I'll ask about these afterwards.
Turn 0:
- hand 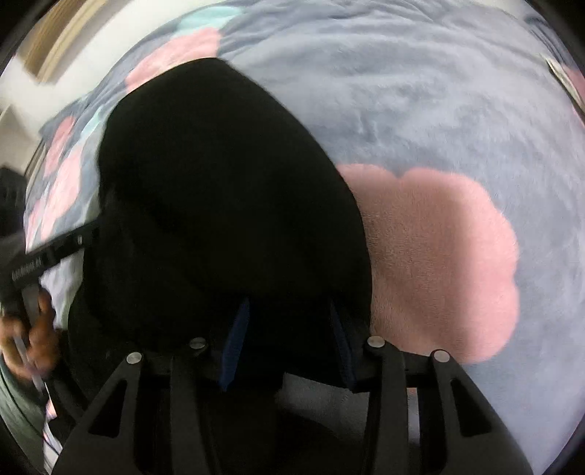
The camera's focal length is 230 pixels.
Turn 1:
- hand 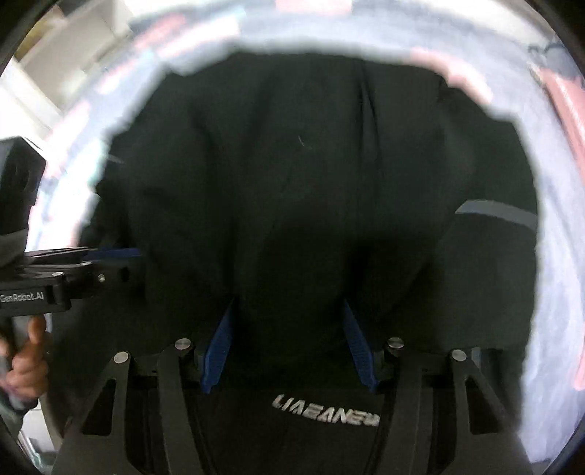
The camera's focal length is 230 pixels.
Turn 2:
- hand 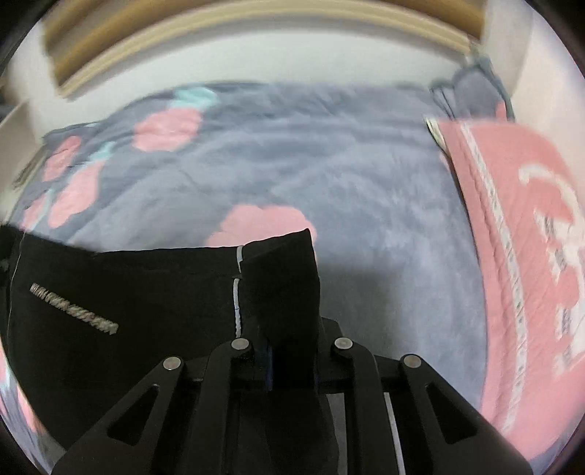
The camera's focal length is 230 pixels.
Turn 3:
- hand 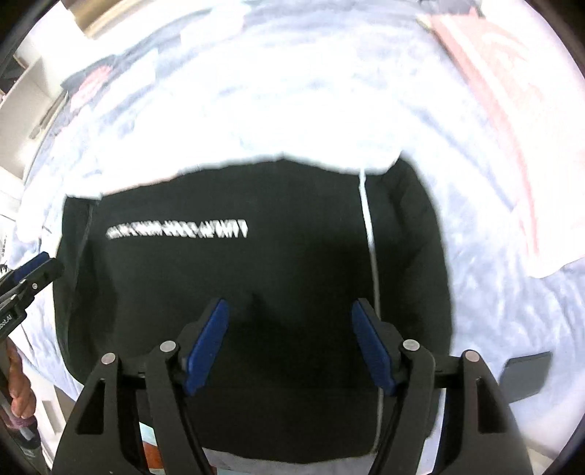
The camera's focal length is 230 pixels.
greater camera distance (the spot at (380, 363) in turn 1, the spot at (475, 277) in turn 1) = spot at (475, 277) in turn 1
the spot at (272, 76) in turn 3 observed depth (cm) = 37
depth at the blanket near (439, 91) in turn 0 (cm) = 12
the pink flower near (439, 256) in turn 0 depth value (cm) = 10
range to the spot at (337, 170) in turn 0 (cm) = 13
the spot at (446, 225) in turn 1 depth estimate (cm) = 14
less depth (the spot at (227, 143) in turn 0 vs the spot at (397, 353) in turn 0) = spot at (397, 353) in turn 0
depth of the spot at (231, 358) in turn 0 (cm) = 8
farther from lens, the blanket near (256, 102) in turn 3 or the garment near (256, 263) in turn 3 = blanket
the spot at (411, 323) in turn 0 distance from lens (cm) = 10
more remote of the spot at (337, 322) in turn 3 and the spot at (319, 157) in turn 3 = spot at (319, 157) in turn 3
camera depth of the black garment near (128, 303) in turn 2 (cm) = 20
